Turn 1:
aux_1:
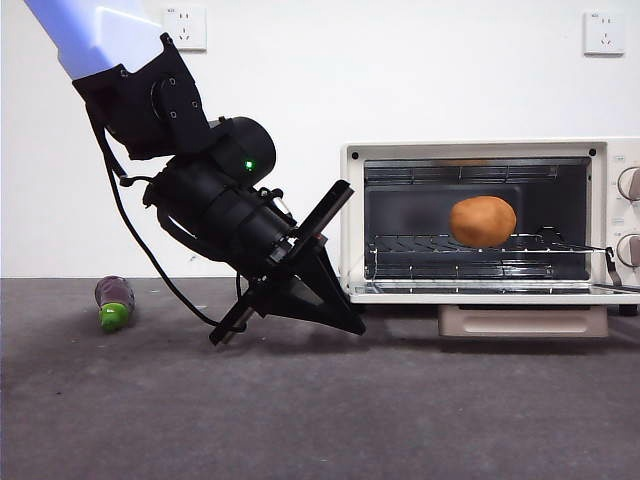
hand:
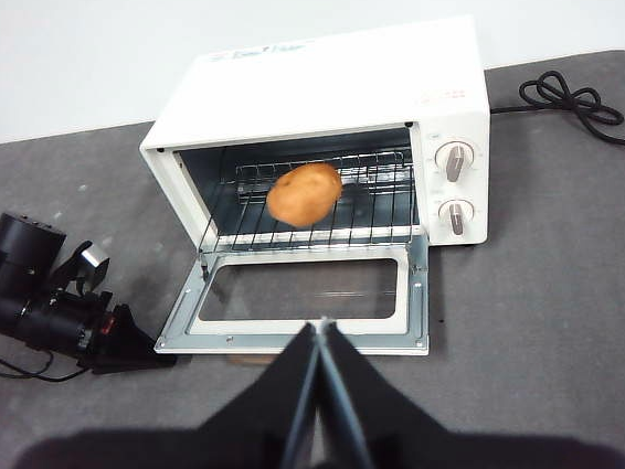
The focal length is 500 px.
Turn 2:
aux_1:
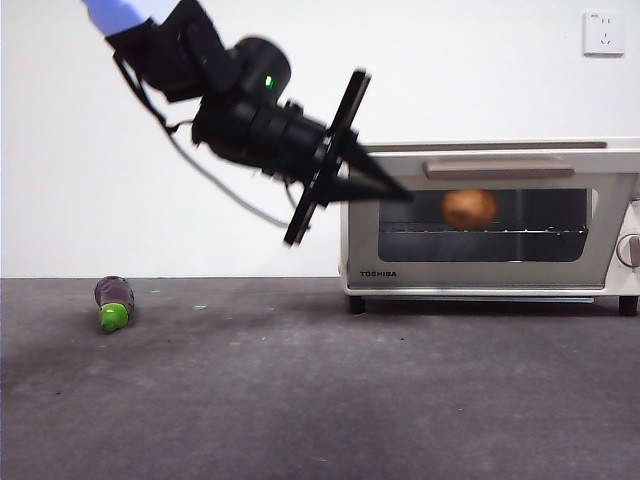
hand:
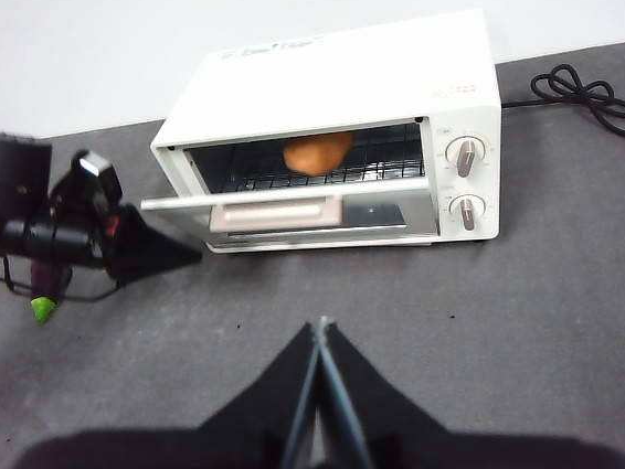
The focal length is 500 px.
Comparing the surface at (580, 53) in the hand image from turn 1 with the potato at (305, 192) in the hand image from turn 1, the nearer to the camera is the potato at (305, 192) in the hand image from turn 1.
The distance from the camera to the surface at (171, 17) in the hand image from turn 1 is 85.2 centimeters.
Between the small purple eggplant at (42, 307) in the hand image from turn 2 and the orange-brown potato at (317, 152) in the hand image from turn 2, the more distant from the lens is the small purple eggplant.
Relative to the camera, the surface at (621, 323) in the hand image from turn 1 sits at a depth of 48.9 centimeters.
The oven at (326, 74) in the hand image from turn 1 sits 55.5 centimeters from the camera.
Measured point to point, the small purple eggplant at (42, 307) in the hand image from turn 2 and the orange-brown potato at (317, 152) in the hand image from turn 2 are 42.4 centimeters apart.
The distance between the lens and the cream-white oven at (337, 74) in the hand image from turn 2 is 54.6 centimeters.
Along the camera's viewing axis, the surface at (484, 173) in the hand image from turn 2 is 49.6 centimeters out.
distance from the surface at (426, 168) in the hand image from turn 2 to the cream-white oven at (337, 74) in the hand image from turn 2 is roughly 14.6 centimeters
